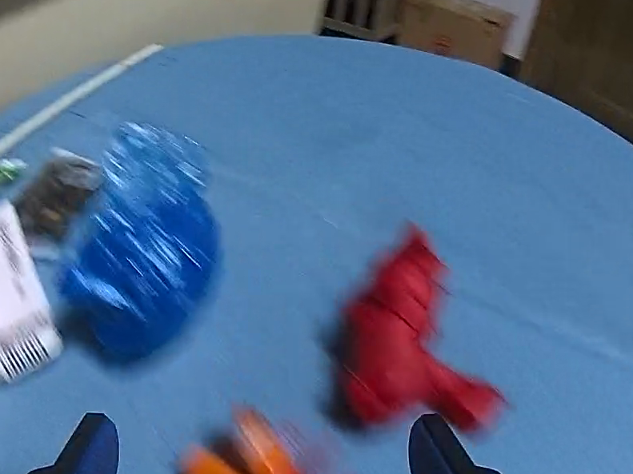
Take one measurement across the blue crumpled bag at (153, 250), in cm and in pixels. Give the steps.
Physical size ≈ 6.7 cm
Endpoints: (82, 225), (216, 272)
Size in the image = √((216 - 82)² + (272 - 225)²) = 142 px
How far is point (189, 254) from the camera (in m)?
0.219
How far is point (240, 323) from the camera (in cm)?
25.5
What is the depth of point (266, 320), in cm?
25.7
